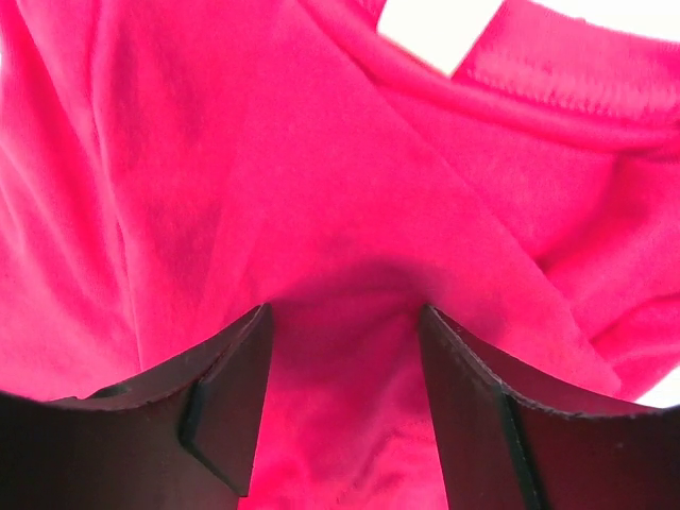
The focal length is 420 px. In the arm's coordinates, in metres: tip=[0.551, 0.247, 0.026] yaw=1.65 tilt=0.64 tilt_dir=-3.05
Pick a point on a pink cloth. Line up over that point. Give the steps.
Pink cloth: at (210, 159)
Going straight down, the gripper lands at: (344, 308)
Gap right in the picture ~ -0.045 m
Gap up in the picture ~ 0.053 m
Picture right, in the arm's axes = (cos(yaw), sin(yaw)) = (cos(1.65), sin(1.65)) = (-0.079, 0.997)
Picture up, in the arm's axes = (-sin(yaw), cos(yaw)) = (-0.997, -0.079)
Move = gap right * picture right + gap up * picture up = -0.045 * (-0.079, 0.997) + 0.053 * (-0.997, -0.079) = (-0.049, -0.049) m
Goal = tip + move = (0.551, 0.247) + (-0.049, -0.049) = (0.502, 0.198) m
Length of the move = sqrt((-0.049)**2 + (-0.049)**2) = 0.069 m
Lined up before moving (within 0.02 m)? 0.069 >= 0.02, so no
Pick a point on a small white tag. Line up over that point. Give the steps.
Small white tag: at (438, 31)
Going straight down, the gripper lands at: (344, 308)
Gap right in the picture ~ 0.027 m
Gap up in the picture ~ 0.088 m
Picture right, in the arm's axes = (cos(yaw), sin(yaw)) = (cos(1.65), sin(1.65)) = (-0.079, 0.997)
Picture up, in the arm's axes = (-sin(yaw), cos(yaw)) = (-0.997, -0.079)
Move = gap right * picture right + gap up * picture up = 0.027 * (-0.079, 0.997) + 0.088 * (-0.997, -0.079) = (-0.090, 0.020) m
Goal = tip + move = (0.551, 0.247) + (-0.090, 0.020) = (0.461, 0.267) m
Length of the move = sqrt((-0.090)**2 + 0.020**2) = 0.092 m
Lined up before moving (within 0.02 m)? 0.092 >= 0.02, so no
